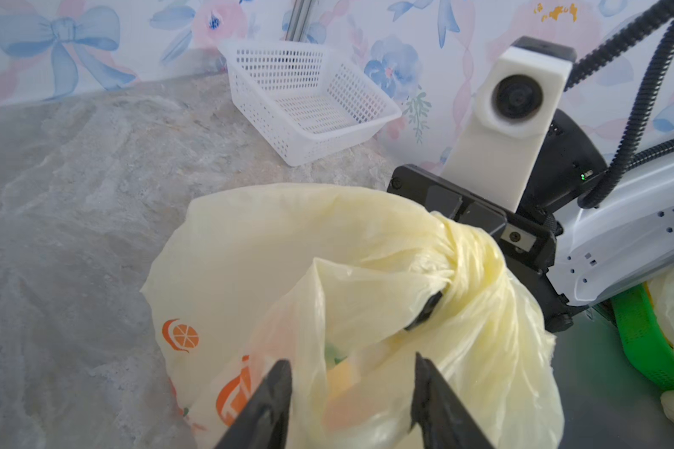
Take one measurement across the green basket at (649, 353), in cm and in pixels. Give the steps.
Physical span ≈ 9.0 cm
Edge pixels: (627, 358), (664, 338)
Span in the image = sqrt((664 - 627)^2 + (358 - 338)^2) = 42 px
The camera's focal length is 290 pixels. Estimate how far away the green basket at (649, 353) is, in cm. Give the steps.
Distance = focal length * physical span / span in the image = 290 * 9.0 / 42 = 62.1 cm
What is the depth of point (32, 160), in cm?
34.6
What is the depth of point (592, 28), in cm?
53.7
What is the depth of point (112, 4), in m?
0.42
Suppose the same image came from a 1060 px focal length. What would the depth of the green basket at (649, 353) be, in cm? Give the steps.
Distance = focal length * physical span / span in the image = 1060 * 9.0 / 42 = 227.1 cm
